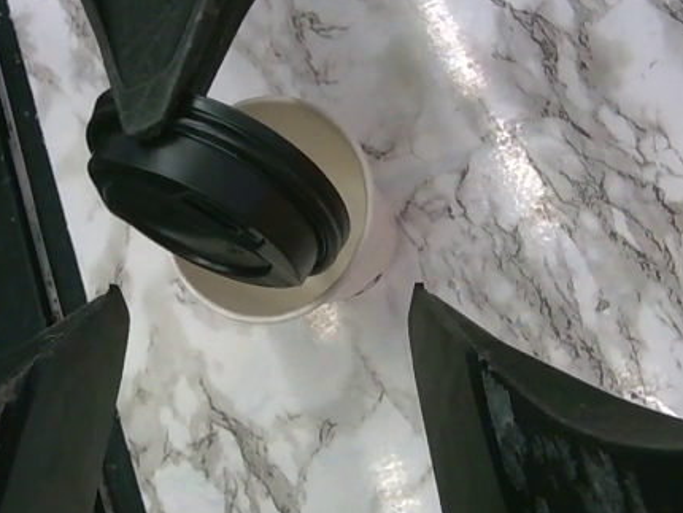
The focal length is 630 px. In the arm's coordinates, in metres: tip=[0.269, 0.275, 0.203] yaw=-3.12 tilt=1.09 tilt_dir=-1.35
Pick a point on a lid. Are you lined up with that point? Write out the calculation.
Lid: pixel (218, 189)
Going straight down, the gripper lands at: (406, 327)
Offset right in the image ≈ -0.014 m
Offset up in the image ≈ 0.031 m
Image right, in the arm's axes = (cos(yaw), sin(yaw)) = (cos(-3.12), sin(-3.12)) = (-1.000, -0.022)
Image up, in the arm's axes = (-sin(yaw), cos(yaw)) = (0.022, -1.000)
Move = offset right × image right + offset up × image up = -0.014 × (-1.000, -0.022) + 0.031 × (0.022, -1.000) = (0.015, -0.031) m
New position = tip + move = (0.269, 0.275) + (0.015, -0.031) = (0.284, 0.244) m
Distance to move = √(0.015² + (-0.031)²) = 0.034 m
Lined up (within 0.02 m)? 0.034 ≥ 0.02, so no
